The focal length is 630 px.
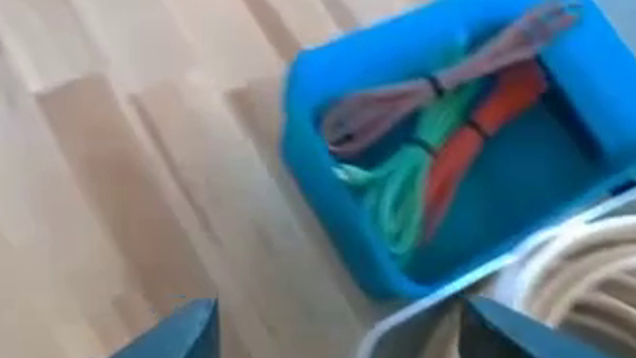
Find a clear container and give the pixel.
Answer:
(627,347)

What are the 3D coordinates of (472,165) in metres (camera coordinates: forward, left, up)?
(0.371, -0.090, 0.007)

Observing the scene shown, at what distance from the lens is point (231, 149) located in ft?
1.14

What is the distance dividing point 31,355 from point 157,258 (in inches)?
2.93

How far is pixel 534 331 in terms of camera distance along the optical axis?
90mm

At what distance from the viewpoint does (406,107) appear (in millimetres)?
348

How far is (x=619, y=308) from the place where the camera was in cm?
28.1

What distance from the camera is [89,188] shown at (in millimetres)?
320

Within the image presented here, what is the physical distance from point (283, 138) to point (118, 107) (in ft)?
0.30

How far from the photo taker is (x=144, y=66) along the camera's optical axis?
0.35 m

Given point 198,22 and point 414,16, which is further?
point 198,22

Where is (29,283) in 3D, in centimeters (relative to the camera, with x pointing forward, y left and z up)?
(29.6, 14.1, -5.1)

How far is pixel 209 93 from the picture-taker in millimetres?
356

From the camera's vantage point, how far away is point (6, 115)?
0.32 metres

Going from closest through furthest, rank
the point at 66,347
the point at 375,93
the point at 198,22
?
the point at 66,347
the point at 375,93
the point at 198,22

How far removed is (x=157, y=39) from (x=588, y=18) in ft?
0.79

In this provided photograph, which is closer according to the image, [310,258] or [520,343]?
[520,343]

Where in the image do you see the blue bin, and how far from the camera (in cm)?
[482, 117], 36.1 cm

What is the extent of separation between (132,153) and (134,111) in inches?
0.99
